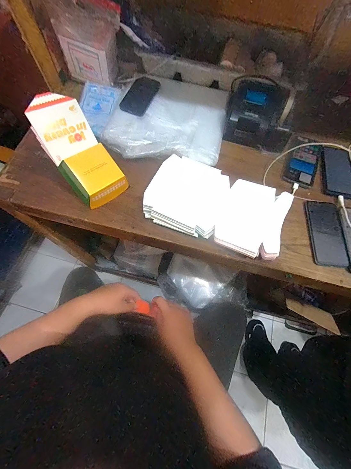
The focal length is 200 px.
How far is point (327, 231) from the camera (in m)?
0.482
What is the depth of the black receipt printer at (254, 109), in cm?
55.0
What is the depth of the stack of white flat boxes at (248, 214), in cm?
48.0
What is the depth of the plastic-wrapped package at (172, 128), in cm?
58.2
